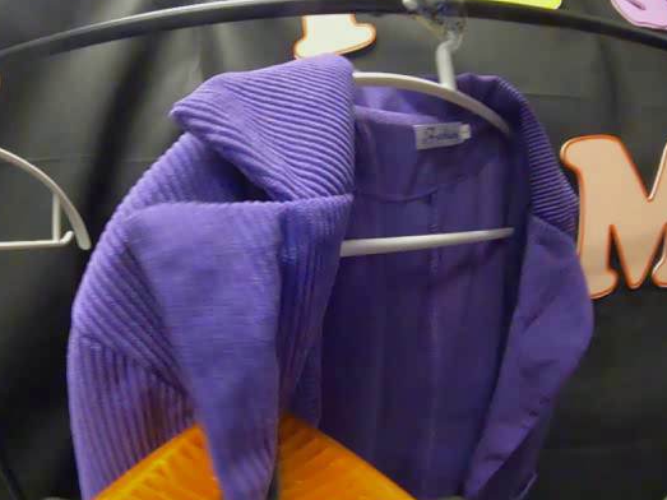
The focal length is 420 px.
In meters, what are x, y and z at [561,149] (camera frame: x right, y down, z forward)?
(0.372, -0.167, 0.561)

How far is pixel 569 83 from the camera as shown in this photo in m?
0.562

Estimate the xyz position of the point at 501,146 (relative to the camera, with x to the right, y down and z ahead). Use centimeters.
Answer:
(12.6, -8.2, 27.2)

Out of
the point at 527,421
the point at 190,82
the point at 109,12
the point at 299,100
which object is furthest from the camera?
the point at 190,82

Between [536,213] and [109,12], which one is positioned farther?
[109,12]

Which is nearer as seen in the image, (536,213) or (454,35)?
(454,35)

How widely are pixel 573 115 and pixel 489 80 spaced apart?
464 millimetres

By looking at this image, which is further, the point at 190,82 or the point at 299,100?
the point at 190,82

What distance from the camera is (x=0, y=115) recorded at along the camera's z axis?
378 millimetres

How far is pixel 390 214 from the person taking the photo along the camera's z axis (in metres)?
0.238

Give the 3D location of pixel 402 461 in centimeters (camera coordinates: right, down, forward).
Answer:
(5.8, 17.5, 26.2)

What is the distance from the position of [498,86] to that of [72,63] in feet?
1.983

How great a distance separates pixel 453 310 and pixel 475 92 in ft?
0.546

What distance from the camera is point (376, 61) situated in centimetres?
66.5

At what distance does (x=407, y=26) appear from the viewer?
2.108ft

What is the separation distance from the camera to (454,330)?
0.277 meters

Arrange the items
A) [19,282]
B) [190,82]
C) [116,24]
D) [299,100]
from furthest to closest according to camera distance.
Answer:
[190,82] → [19,282] → [116,24] → [299,100]

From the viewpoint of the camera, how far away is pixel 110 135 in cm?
55.7

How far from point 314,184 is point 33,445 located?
0.626m

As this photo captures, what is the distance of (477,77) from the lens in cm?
23.2

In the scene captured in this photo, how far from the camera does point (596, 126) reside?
1.804ft

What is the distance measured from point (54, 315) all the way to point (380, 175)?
0.506m

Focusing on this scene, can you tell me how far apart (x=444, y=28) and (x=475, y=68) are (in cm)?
47.0
